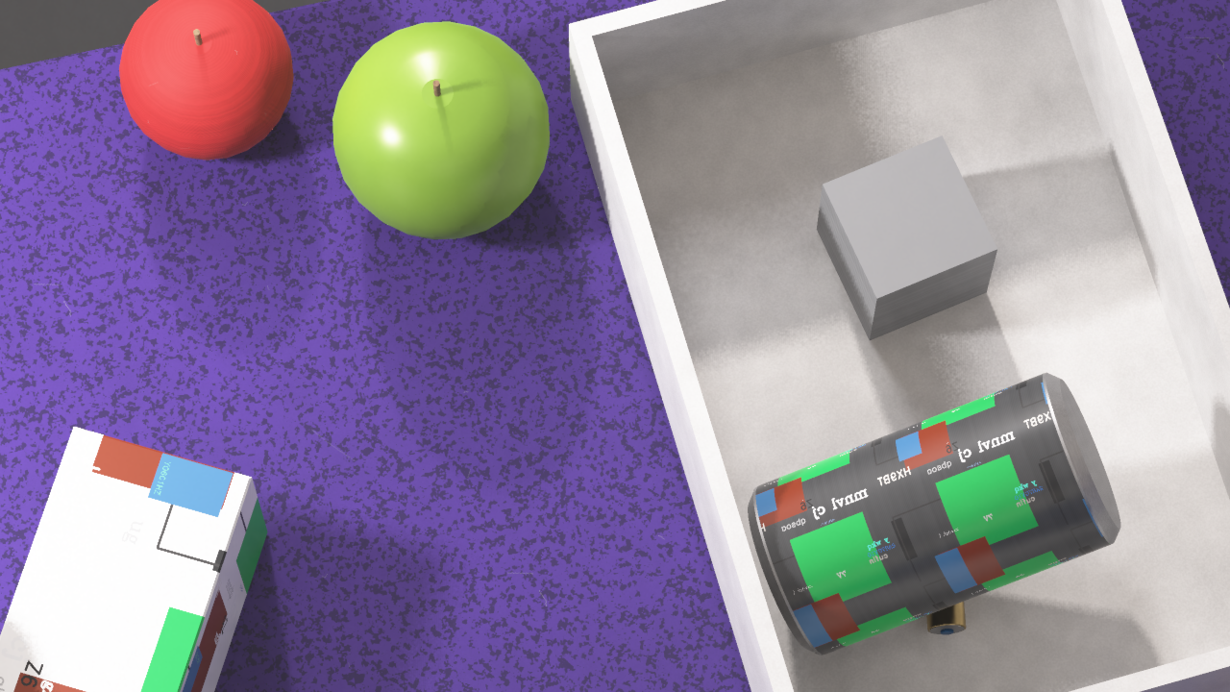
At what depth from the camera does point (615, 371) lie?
160.3 centimetres

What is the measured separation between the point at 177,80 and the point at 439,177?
108mm

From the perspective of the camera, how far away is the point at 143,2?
102.99 inches

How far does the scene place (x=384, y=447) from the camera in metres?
1.593

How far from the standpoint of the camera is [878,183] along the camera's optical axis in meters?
1.571

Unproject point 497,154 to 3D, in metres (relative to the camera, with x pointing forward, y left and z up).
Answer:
(1.561, 0.044, 0.071)

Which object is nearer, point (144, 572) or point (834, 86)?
point (144, 572)

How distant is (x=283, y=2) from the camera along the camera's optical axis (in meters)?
2.616

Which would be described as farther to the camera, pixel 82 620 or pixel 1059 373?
pixel 1059 373

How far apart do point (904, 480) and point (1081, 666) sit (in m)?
0.116

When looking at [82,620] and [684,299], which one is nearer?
[82,620]

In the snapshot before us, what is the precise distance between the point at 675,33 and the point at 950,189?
119 mm

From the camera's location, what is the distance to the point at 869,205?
1.568 m

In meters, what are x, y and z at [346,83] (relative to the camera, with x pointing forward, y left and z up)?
(1.581, 0.101, 0.098)

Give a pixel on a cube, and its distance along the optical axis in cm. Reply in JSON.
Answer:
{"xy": [905, 237], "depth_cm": 156.4}

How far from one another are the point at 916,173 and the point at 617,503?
0.167 meters

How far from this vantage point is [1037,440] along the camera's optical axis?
1.492m

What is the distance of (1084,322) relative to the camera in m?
1.606
